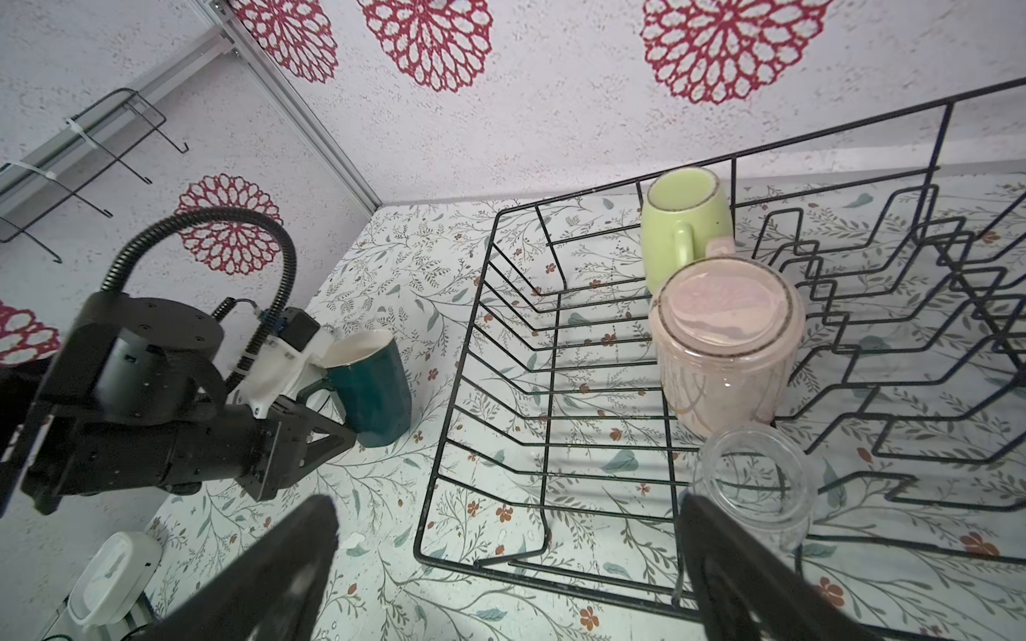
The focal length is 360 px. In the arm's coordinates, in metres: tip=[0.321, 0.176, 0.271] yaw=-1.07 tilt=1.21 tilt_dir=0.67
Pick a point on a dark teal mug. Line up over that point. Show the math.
Dark teal mug: pixel (369, 389)
Spot straight below the gripper: (637, 590)
Offset right in the picture ≈ -0.227 m
Offset up in the picture ≈ 0.166 m
Picture right, in the arm's axes = (cos(yaw), sin(yaw)) = (cos(-1.07), sin(-1.07)) = (0.480, -0.877)
Picture up, in the arm's axes = (-sin(yaw), cos(yaw)) = (0.877, 0.480)
Move = offset right × picture right + offset up × picture up = -0.227 × (0.480, -0.877) + 0.166 × (0.877, 0.480) = (0.037, 0.279) m
Target = tip + move = (0.321, 0.176) + (0.037, 0.279) = (0.358, 0.455) m
Distance to move = √(0.037² + 0.279²) = 0.281 m
Lined up already (within 0.02 m)? 0.281 ≥ 0.02, so no
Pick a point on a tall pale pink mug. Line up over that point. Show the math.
Tall pale pink mug: pixel (727, 356)
Spot straight below the gripper: (637, 590)
Offset right in the picture ≈ 0.089 m
Offset up in the picture ≈ 0.092 m
Picture right, in the arm's axes = (cos(yaw), sin(yaw)) = (cos(-1.07), sin(-1.07)) = (0.480, -0.877)
Picture up, in the arm's axes = (-sin(yaw), cos(yaw)) = (0.877, 0.480)
Move = offset right × picture right + offset up × picture up = 0.089 × (0.480, -0.877) + 0.092 × (0.877, 0.480) = (0.123, -0.034) m
Target = tip + move = (0.321, 0.176) + (0.123, -0.034) = (0.444, 0.142) m
Distance to move = √(0.123² + (-0.034)²) = 0.128 m
Lined up already (within 0.02 m)? 0.128 ≥ 0.02, so no
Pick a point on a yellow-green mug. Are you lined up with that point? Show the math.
Yellow-green mug: pixel (685, 227)
Spot straight below the gripper: (637, 590)
Offset right in the picture ≈ 0.104 m
Offset up in the picture ≈ 0.218 m
Picture right, in the arm's axes = (cos(yaw), sin(yaw)) = (cos(-1.07), sin(-1.07)) = (0.480, -0.877)
Picture up, in the arm's axes = (-sin(yaw), cos(yaw)) = (0.877, 0.480)
Move = offset right × picture right + offset up × picture up = 0.104 × (0.480, -0.877) + 0.218 × (0.877, 0.480) = (0.241, 0.013) m
Target = tip + move = (0.321, 0.176) + (0.241, 0.013) = (0.562, 0.189) m
Distance to move = √(0.241² + 0.013²) = 0.241 m
Lined up (within 0.02 m)? 0.241 ≥ 0.02, so no
